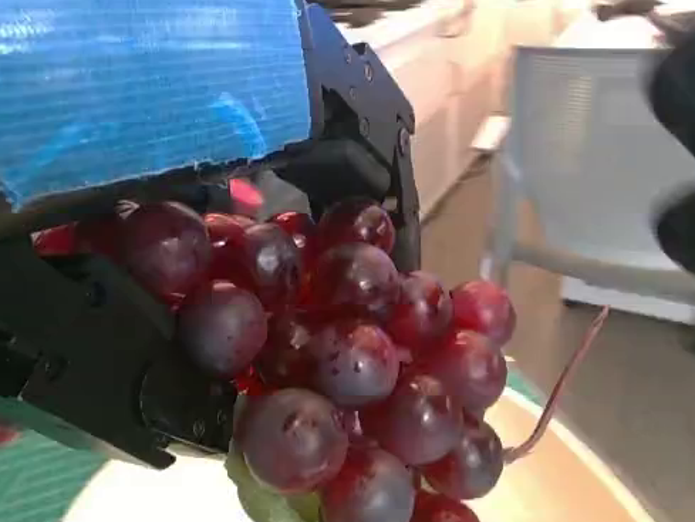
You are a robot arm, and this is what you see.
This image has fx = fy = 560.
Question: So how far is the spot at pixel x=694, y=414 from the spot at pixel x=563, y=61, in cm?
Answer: roughly 100.6 cm

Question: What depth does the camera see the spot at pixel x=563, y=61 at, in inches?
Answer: roughly 32.3 in

